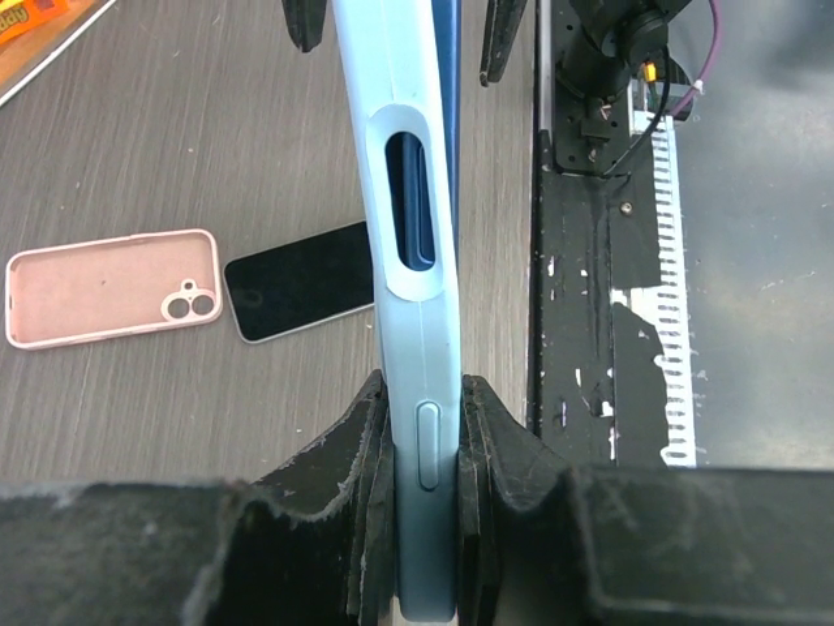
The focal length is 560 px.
Where along the depth axis is the light blue case at 385,26, counting from the camera?
Options: 6.9cm | 4.5cm
=> 6.9cm
Measure the straight-line distance from the light blue case at 385,26 to the phone case at 128,286.
Options: 43.0cm | 30.0cm
=> 43.0cm
How much length does the phone case at 128,286 have?
Options: 7.8cm | 15.5cm | 4.0cm
=> 15.5cm
